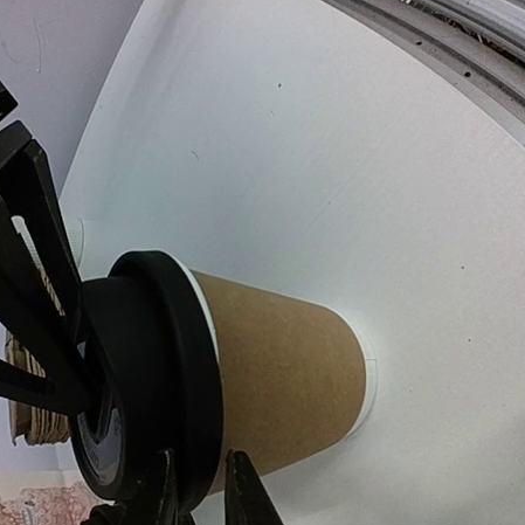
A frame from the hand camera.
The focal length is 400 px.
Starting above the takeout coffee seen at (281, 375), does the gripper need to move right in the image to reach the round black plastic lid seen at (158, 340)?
no
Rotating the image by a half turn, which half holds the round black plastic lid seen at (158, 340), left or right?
right
